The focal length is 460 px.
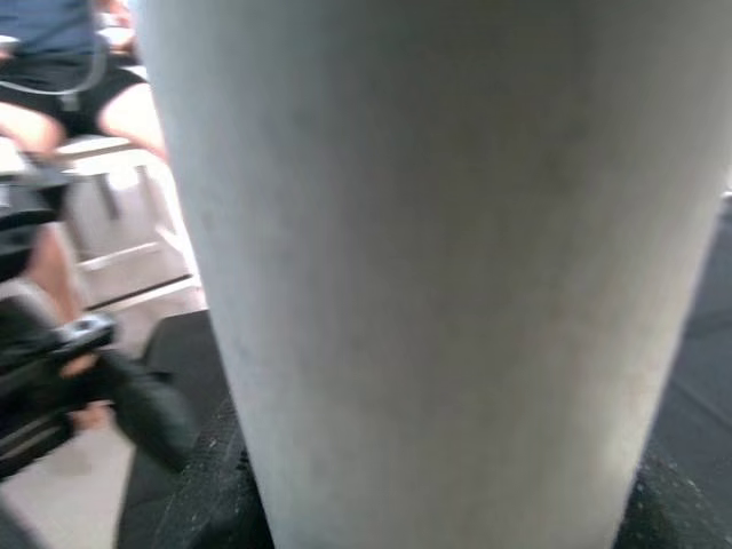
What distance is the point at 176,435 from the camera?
0.16 m

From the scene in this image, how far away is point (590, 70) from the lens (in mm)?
35

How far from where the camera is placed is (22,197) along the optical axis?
160 millimetres

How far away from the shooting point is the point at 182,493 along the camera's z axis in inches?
2.38

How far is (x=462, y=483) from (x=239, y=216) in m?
0.04

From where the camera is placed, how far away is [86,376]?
180 millimetres

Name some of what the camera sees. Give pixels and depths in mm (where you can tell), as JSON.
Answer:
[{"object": "seated person", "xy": [70, 70]}, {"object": "leg", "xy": [434, 263], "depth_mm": 42}]

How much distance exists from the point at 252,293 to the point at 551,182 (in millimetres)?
31

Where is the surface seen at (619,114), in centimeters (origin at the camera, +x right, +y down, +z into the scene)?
(2.0, -1.2, 3.7)

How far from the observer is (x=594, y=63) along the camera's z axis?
35 mm

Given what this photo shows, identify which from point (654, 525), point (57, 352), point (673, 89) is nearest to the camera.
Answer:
point (673, 89)

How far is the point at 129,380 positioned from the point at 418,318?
15.8 centimetres

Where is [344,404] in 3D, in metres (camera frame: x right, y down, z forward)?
(-0.002, 0.015, 0.051)

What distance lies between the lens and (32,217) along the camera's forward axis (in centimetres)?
16.2

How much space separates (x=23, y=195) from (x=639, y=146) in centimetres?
18.8

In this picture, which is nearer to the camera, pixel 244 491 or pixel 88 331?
pixel 244 491

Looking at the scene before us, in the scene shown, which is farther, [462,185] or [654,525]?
[654,525]

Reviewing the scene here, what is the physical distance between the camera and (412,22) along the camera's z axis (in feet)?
0.11
